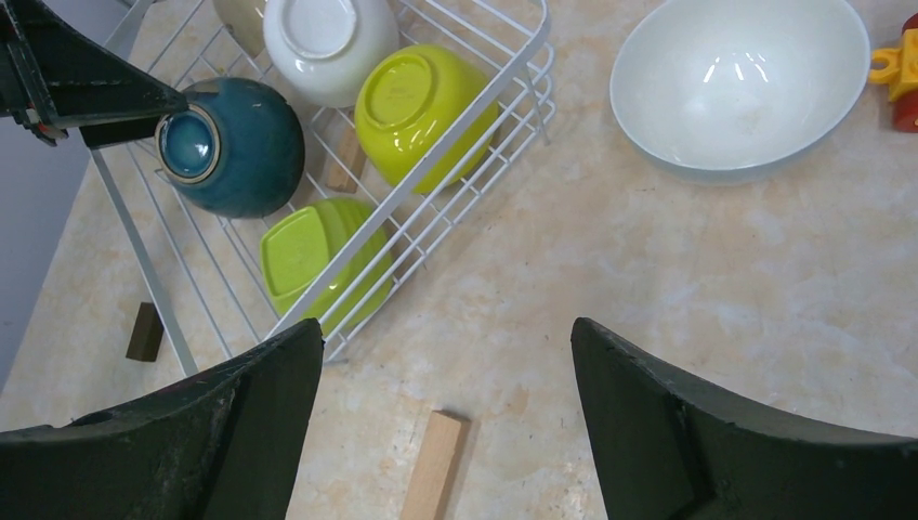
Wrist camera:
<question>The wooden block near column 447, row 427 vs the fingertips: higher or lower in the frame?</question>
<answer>lower</answer>
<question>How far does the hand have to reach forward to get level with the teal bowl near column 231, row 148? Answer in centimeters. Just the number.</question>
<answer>21.5</answer>
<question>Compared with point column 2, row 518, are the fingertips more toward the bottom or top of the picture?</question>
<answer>top</answer>
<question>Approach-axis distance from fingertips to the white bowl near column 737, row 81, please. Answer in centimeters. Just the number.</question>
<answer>18.7</answer>
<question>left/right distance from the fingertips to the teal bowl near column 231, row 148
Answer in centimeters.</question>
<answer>17.0 to the left</answer>
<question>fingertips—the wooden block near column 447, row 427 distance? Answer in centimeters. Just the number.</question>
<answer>18.8</answer>
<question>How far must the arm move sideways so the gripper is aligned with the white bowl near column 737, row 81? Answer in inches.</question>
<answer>6.9 to the right</answer>
